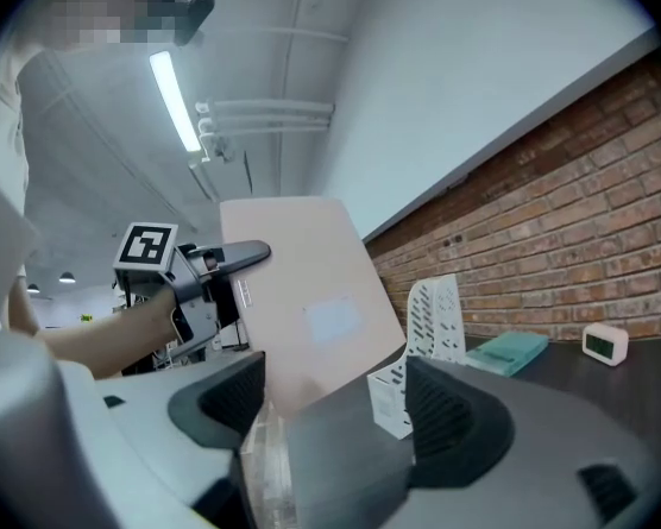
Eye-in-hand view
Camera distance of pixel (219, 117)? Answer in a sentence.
Pixel (219, 117) has a depth from the camera of 50.5 in.
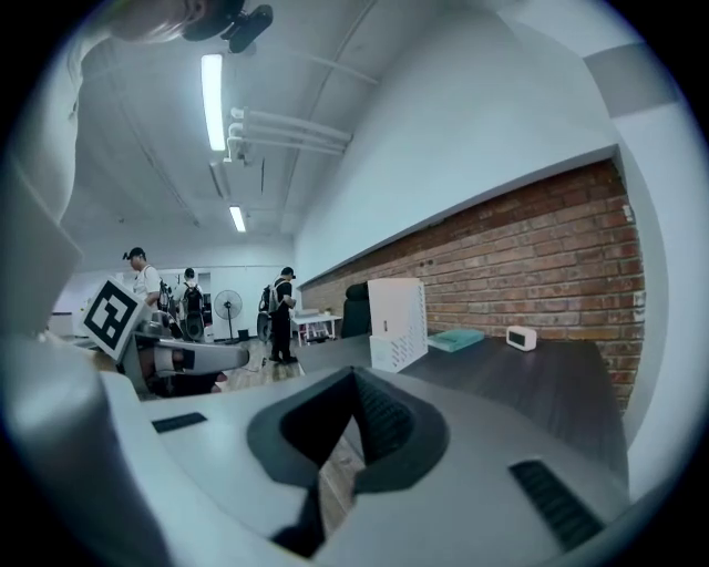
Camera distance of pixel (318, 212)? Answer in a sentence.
Pixel (318, 212) has a depth from the camera of 104.8 in.
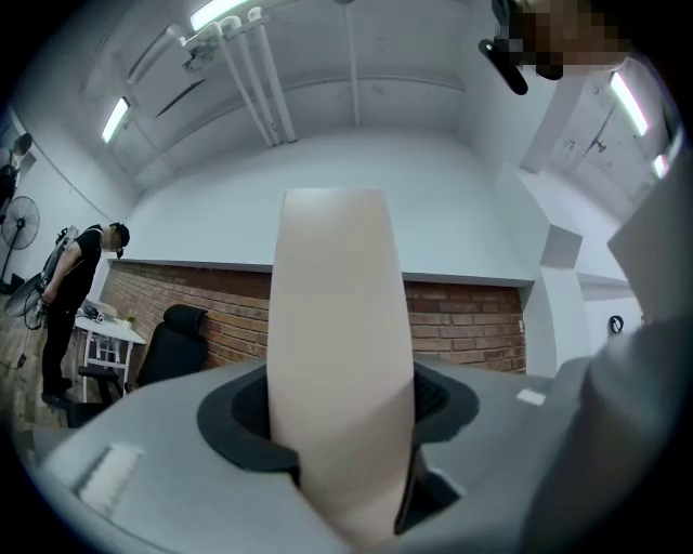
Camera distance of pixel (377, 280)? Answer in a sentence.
Pixel (377, 280) has a depth from the camera of 3.3 in.
